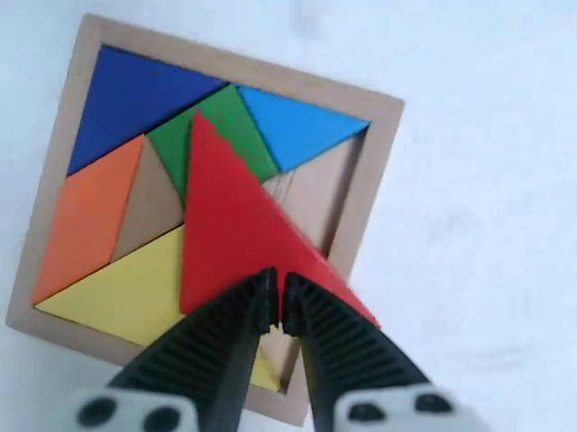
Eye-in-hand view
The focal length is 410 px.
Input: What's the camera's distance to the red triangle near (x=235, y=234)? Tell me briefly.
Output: The red triangle near (x=235, y=234) has a depth from the camera of 5.7 inches.
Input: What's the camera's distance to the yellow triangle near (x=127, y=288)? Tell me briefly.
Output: The yellow triangle near (x=127, y=288) has a depth from the camera of 6.2 inches.
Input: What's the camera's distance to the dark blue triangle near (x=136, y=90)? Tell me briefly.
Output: The dark blue triangle near (x=136, y=90) has a depth from the camera of 5.9 inches.
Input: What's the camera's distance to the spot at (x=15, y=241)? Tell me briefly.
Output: The spot at (x=15, y=241) has a depth from the camera of 6.4 inches.
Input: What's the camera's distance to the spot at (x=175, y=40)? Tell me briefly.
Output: The spot at (x=175, y=40) has a depth from the camera of 5.8 inches.
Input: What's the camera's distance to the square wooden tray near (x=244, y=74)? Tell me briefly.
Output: The square wooden tray near (x=244, y=74) has a depth from the camera of 5.7 inches.
